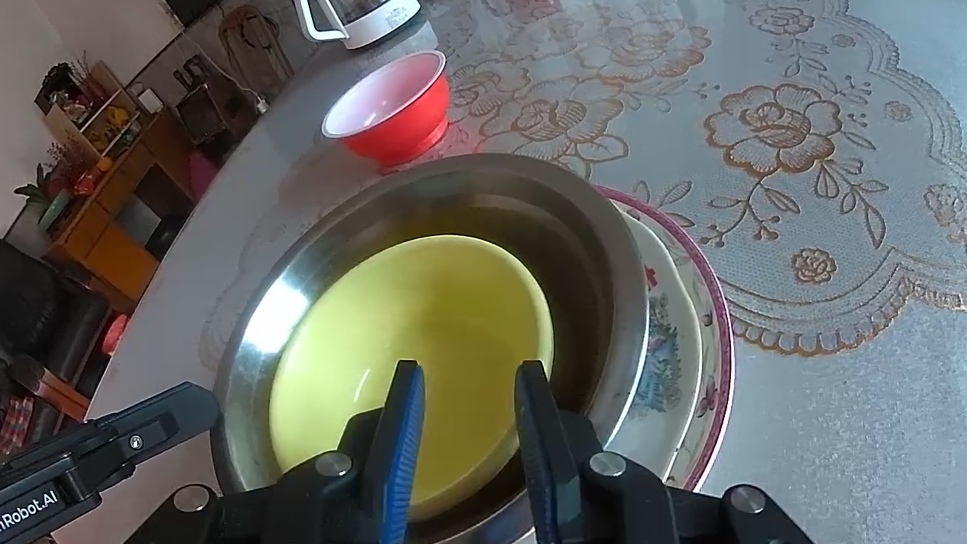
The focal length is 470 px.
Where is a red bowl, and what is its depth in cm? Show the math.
Location: (391, 126)
Edge pixels: (341, 140), (448, 87)
Size in pixels = sqrt((448 - 341)^2 + (140 - 87)^2) = 119 px
Physical size ≈ 9.1 cm
Distance from the camera = focal length * physical size / size in pixels = 470 * 9.1 / 119 = 35.9 cm
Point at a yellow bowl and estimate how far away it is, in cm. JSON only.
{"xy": [459, 306], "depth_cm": 18.0}
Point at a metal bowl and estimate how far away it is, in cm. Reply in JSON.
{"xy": [526, 206], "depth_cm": 17.8}
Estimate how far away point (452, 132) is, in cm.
37.4
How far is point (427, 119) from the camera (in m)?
0.35
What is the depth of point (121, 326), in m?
1.91
